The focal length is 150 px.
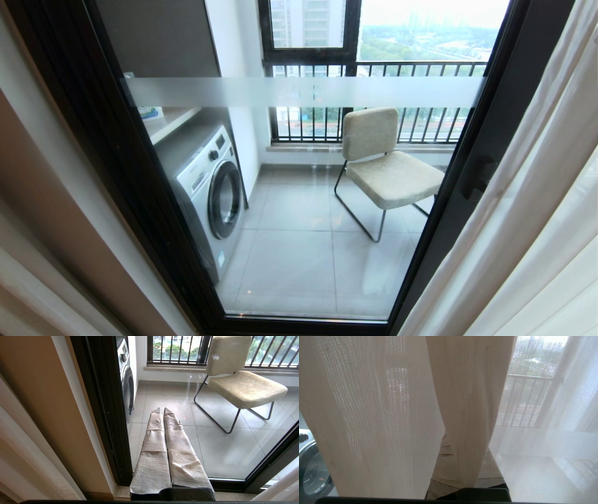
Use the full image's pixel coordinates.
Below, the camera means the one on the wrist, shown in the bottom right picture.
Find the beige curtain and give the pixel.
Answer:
(467,417)

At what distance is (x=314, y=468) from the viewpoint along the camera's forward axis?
105.6 cm
